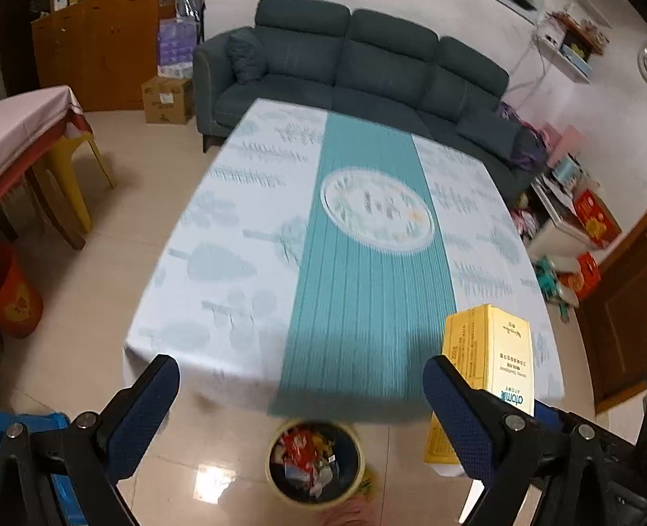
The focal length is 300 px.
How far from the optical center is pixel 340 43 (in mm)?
1521

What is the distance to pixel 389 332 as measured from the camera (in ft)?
1.14

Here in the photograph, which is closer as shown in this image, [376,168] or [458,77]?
[376,168]

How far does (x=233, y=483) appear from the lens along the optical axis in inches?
26.40

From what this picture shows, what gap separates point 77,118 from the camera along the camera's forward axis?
23.41 inches

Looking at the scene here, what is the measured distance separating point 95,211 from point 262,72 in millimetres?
1228

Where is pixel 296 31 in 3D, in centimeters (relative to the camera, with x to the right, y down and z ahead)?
(-13.4, -148.2, 146.0)

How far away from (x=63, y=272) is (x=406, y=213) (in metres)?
1.33

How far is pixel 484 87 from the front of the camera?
5.193ft

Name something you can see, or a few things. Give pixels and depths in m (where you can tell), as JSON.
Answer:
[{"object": "round trash bin", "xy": [316, 465], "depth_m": 0.670}, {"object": "red bucket", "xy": [5, 291]}, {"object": "dark sofa", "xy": [347, 55], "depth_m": 1.563}, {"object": "yellow box", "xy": [496, 349], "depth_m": 0.170}, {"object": "yellow chair", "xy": [66, 169], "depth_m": 0.831}]

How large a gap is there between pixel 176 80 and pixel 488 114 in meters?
2.04

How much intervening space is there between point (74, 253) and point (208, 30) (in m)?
1.83

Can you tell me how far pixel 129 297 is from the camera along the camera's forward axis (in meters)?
0.95

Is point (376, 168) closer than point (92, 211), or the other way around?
point (376, 168)

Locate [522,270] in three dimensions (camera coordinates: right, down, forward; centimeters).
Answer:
(40.1, 1.0, 49.8)

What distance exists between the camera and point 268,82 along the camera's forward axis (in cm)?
146.2

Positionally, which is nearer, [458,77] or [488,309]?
[488,309]

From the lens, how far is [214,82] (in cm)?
120.8
